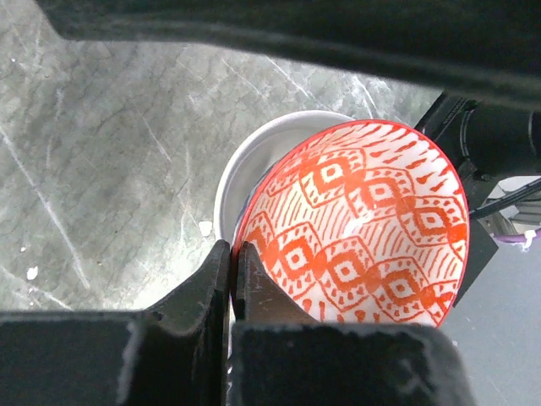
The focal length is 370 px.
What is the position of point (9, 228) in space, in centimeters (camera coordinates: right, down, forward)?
(-15.2, 1.5, 20.4)

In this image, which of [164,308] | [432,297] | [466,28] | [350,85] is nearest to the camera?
[466,28]

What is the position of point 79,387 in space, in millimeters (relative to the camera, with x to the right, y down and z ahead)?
(-16, 15, 29)

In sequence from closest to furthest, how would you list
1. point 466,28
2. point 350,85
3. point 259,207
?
1. point 466,28
2. point 259,207
3. point 350,85

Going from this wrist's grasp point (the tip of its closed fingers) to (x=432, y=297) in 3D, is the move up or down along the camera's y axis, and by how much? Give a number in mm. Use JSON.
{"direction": "down", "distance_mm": 28}

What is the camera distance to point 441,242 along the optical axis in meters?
0.182

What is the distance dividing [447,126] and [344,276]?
0.169 meters

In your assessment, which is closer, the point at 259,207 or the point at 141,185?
the point at 259,207

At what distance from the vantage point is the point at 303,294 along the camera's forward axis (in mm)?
183

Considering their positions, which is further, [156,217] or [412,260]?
[156,217]

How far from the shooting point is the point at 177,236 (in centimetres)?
23.5

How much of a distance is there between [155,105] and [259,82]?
7.1 cm

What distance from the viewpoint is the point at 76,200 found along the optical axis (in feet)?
0.705

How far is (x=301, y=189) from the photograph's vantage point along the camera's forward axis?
173 millimetres

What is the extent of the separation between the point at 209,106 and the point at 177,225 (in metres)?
0.080

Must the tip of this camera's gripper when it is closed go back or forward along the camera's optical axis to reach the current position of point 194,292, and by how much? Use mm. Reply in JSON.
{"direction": "back", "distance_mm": 58}

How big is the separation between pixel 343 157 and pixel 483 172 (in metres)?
0.176

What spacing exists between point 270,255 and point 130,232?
0.104 meters

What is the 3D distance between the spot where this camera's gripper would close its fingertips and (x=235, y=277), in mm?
40

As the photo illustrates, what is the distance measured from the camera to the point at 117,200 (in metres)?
0.222

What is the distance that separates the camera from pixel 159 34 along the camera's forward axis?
0.054 metres

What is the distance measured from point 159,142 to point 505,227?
0.957 ft

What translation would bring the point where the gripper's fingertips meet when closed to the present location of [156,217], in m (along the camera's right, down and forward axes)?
(-0.060, -0.009, 0.082)

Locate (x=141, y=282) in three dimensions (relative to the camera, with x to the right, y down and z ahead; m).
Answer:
(-0.083, 0.051, 0.229)

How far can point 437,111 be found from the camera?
291 millimetres

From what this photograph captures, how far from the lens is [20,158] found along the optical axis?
0.671 ft

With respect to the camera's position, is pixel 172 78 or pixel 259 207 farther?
pixel 172 78
